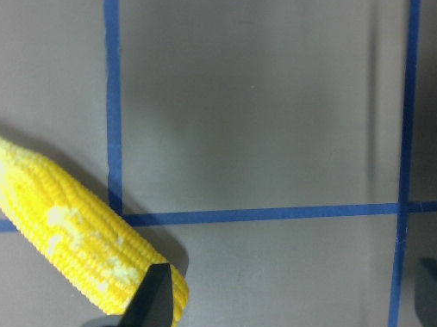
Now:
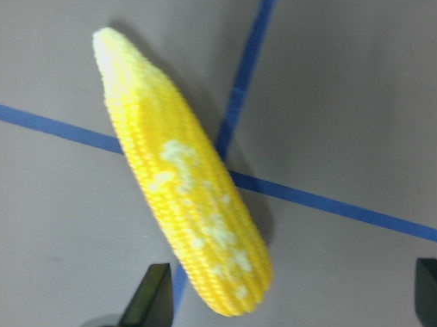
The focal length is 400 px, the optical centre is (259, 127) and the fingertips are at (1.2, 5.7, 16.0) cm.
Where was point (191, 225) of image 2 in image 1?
[92, 273]
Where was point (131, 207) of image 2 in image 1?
[48, 275]
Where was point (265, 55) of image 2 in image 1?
[126, 109]
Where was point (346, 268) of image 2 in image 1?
[263, 263]
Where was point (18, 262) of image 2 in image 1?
out of view
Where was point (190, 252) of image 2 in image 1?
[100, 296]
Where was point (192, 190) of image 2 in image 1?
[84, 243]
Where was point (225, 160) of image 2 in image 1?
[121, 207]
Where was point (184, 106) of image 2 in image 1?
[61, 174]
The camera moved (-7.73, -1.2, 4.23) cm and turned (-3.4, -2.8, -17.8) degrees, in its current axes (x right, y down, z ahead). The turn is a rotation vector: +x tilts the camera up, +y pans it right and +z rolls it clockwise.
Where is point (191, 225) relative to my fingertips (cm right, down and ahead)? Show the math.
In image 1: (92, 273)
Lens distortion: small
Corrected for the turn = (92, 273) rotated by (3.4, 2.8, 17.8) degrees = (85, 192)
Shift in x = 85 - 191 = -106 px
Pixels from centre = 85 - 259 = -174 px
Depth = (focal length * move right - pixels from centre * move ahead) / shift = (400 * (-7.73) - (-174) * 4.23) / (-106) = (-3092 - (-736.02)) / (-106) = -2355.98 / (-106) = 22.2 cm
Right of the camera = (x - centre x) * depth / focal length = (191 - 259) * 22.2 / 400 = -3.8 cm
Down from the camera = (y - centre y) * depth / focal length = (225 - 127) * 22.2 / 400 = 5.4 cm
From the fingertips = (right, down, depth) - fingertips = (-3.8, 5.4, 22.2) - (1.2, 5.7, 16.0) = (-5.0, -0.3, 6.2) cm
Would closing now pinch that exact spot? no
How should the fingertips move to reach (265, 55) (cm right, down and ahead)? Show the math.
In image 1: (126, 109)
Lens distortion: small
Corrected for the turn = (126, 109) rotated by (3.4, 2.8, 17.8) degrees = (162, 49)
Shift in x = 162 - 265 = -103 px
Pixels from centre = 162 - 259 = -97 px
Depth = (focal length * move right - pixels from centre * move ahead) / shift = (400 * (-7.73) - (-97) * 4.23) / (-103) = (-3092 - (-410.31)) / (-103) = -2681.69 / (-103) = 26.0 cm
Right of the camera = (x - centre x) * depth / focal length = (265 - 259) * 26.0 / 400 = 0.4 cm
Down from the camera = (y - centre y) * depth / focal length = (55 - 127) * 26.0 / 400 = -4.7 cm
From the fingertips = (right, down, depth) - fingertips = (0.4, -4.7, 26.0) - (1.2, 5.7, 16.0) = (-0.8, -10.4, 10.0) cm
Would closing now pinch that exact spot? no
